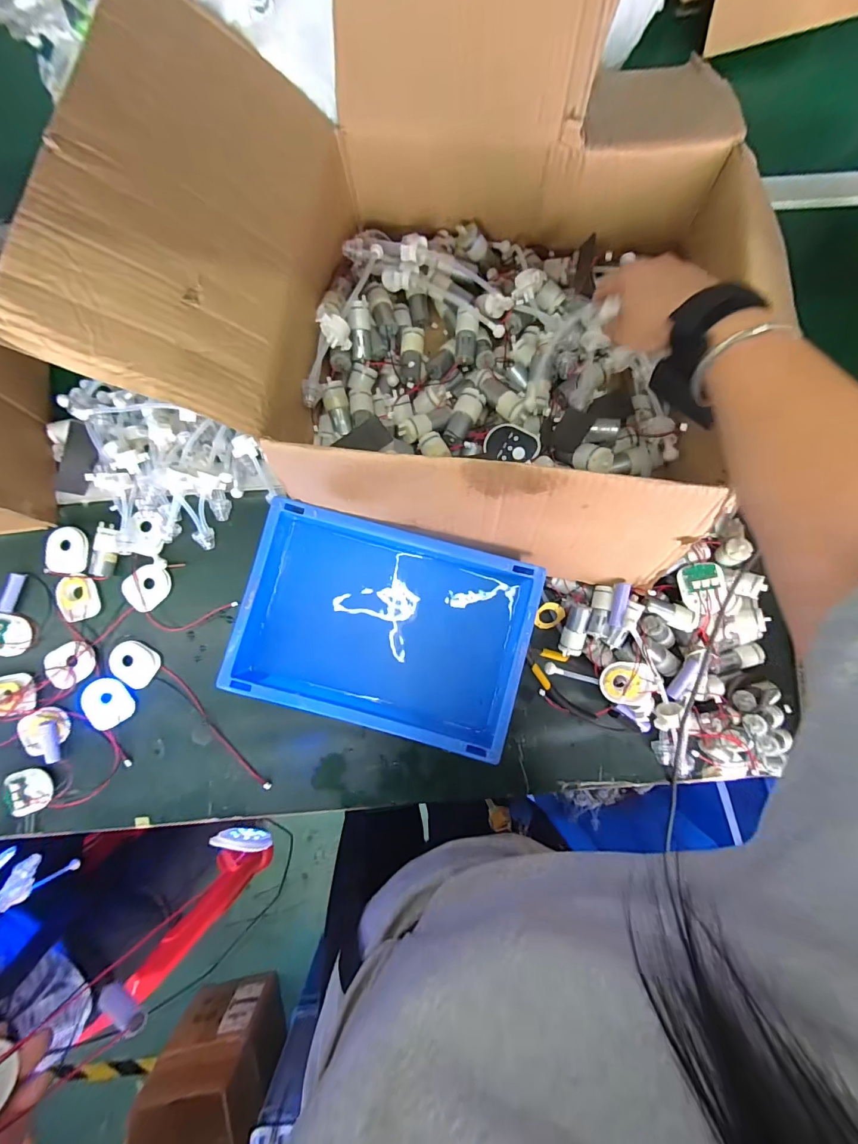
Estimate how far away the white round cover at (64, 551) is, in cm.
53.0
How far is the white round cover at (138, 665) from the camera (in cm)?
51.8
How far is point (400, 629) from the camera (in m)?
0.442
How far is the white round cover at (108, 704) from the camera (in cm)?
51.0
